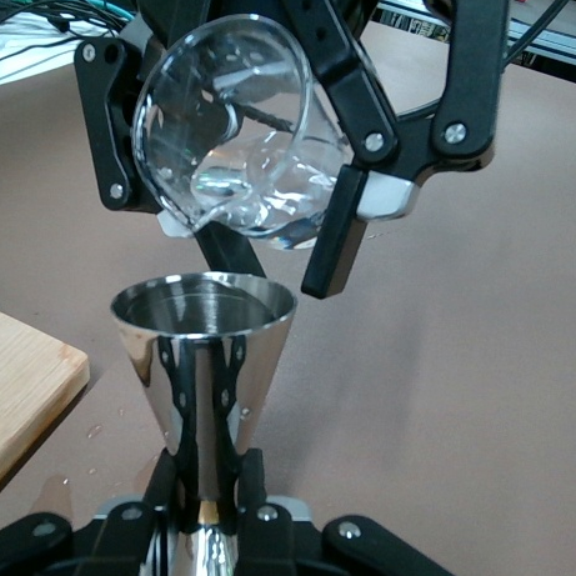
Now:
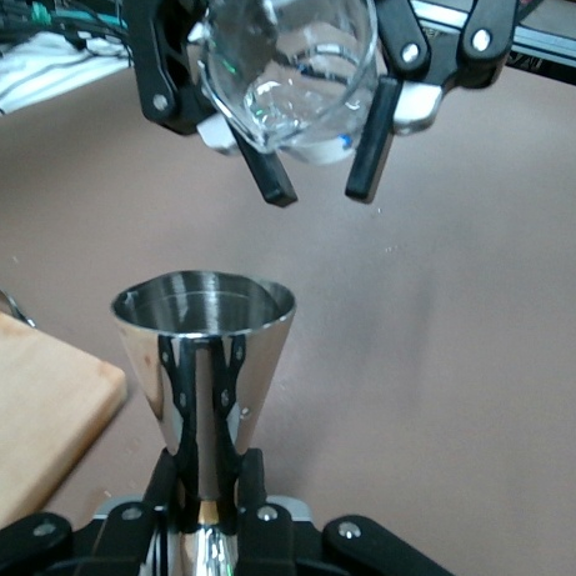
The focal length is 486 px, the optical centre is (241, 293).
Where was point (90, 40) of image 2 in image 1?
[73, 21]
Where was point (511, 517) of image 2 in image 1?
[485, 508]
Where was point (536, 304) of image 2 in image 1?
[519, 293]
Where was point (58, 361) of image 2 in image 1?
[17, 343]
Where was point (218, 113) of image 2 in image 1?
moved
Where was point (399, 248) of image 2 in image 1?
[381, 235]
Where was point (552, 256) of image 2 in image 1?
[537, 246]
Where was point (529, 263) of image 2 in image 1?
[513, 252]
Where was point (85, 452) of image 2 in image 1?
[44, 438]
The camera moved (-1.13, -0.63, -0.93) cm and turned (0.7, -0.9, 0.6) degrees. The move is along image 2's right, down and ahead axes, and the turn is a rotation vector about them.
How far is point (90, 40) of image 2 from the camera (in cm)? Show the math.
Same point in image 1: (73, 21)
Lens distortion: small
Corrected for the turn = (73, 21) rotated by (-0.7, 0.9, -0.6) degrees = (80, 32)
Parallax in x = 80 − 90 = -10 px
Pixels from centre = 80 − 241 = -161 px
Depth = (focal length × move right − pixels from centre × move ahead) / parallax = (486 × (-1.13) − (-161) × (-0.93)) / (-10) = (-549.18 − 149.73) / (-10) = -698.91 / (-10) = 69.9 cm
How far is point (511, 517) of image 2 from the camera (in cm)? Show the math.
Same point in image 1: (485, 508)
Lens distortion: small
Corrected for the turn = (485, 508) rotated by (-0.7, 0.9, -0.6) degrees = (498, 514)
Parallax in x = 498 − 511 = -13 px
Pixels from centre = 498 − 241 = 257 px
Depth = (focal length × move right − pixels from centre × move ahead) / parallax = (486 × (-1.13) − 257 × (-0.93)) / (-13) = (-549.18 − (-239.01)) / (-13) = -310.17 / (-13) = 23.9 cm
